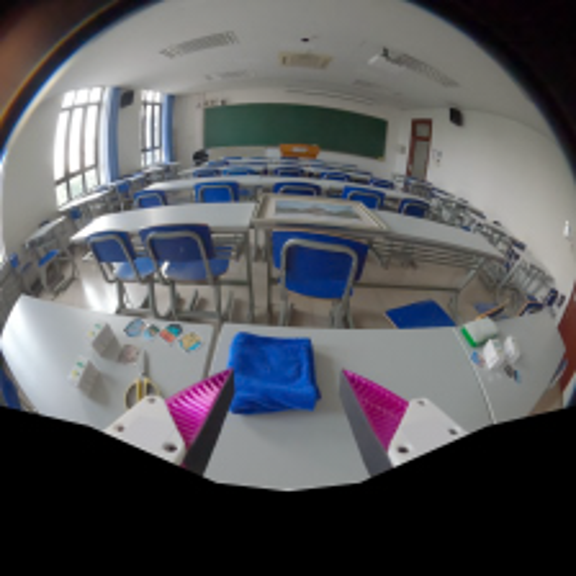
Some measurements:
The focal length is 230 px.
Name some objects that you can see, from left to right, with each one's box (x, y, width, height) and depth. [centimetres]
- blue chair: [87, 231, 72, 85], 92.7 cm
- colorful card: [123, 319, 24, 18], 44.2 cm
- yellow scissors: [126, 350, 36, 59], 31.7 cm
- blue chair: [134, 190, 33, 18], 156.3 cm
- blue chair: [139, 224, 92, 97], 97.3 cm
- colorful card: [177, 332, 24, 20], 43.3 cm
- blue chair: [193, 180, 46, 23], 171.9 cm
- green chalkboard: [206, 103, 182, 56], 506.1 cm
- blue folded towel: [229, 332, 92, 82], 35.0 cm
- blue chair: [273, 231, 95, 98], 92.3 cm
- blue chair: [273, 183, 48, 12], 164.9 cm
- blue chair: [319, 170, 31, 13], 239.1 cm
- blue chair: [342, 185, 44, 26], 176.8 cm
- blue chair: [386, 301, 72, 28], 102.8 cm
- blue chair: [399, 198, 30, 21], 176.5 cm
- brown door: [406, 118, 26, 62], 505.0 cm

